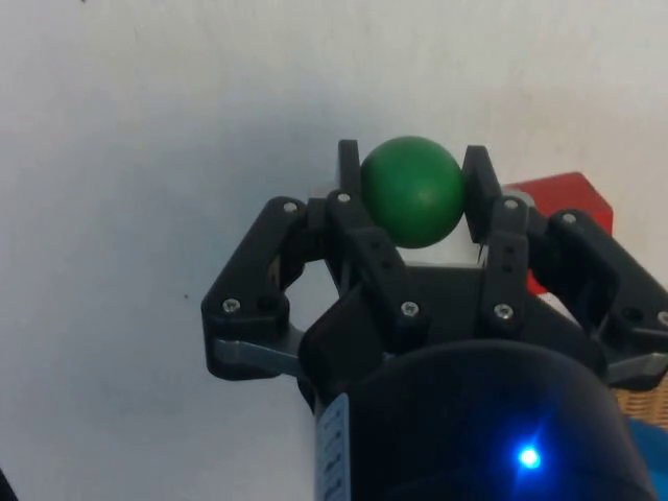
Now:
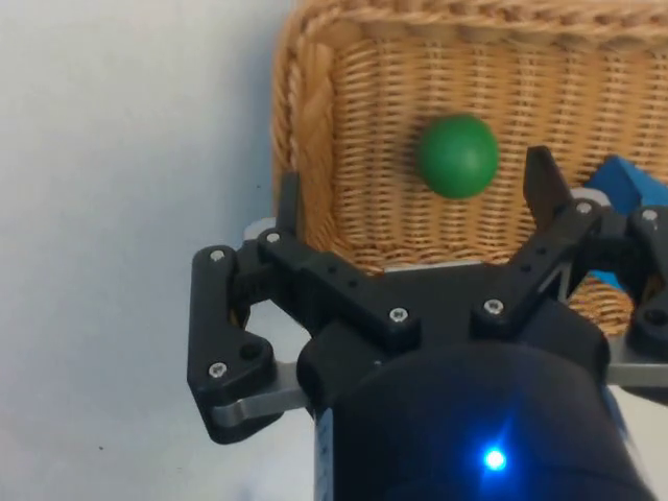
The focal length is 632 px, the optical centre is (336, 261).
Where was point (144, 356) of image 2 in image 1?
out of view
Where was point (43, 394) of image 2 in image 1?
out of view
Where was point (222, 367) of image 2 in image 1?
moved
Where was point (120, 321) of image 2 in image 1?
out of view
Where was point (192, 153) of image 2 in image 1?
[281, 431]
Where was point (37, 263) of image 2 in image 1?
out of view
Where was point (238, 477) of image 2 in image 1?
out of view
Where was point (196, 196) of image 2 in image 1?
[285, 457]
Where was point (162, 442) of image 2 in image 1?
out of view
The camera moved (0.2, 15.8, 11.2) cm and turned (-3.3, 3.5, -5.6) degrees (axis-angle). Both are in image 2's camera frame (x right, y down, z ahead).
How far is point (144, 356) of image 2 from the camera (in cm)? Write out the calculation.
Match in image 1: out of view, so can't triangulate
Depth ≈ 46.6 cm
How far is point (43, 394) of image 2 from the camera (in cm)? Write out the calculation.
Match in image 1: out of view, so can't triangulate
Depth ≈ 48.6 cm
